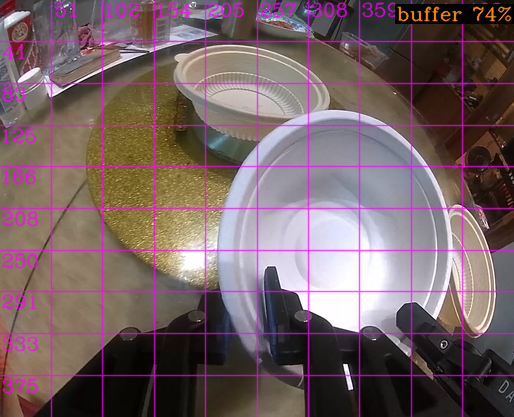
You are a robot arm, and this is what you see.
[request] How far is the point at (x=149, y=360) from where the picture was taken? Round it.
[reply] The depth is 6 centimeters.
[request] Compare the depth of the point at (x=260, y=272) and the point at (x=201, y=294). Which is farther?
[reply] That would be the point at (x=201, y=294).
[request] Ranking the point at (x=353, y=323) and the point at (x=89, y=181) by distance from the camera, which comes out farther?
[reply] The point at (x=89, y=181), I'd say.
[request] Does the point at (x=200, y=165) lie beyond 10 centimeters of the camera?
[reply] Yes
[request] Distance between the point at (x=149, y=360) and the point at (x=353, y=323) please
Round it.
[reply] 12 centimeters
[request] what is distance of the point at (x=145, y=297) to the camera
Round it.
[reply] Estimated at 14 centimeters.
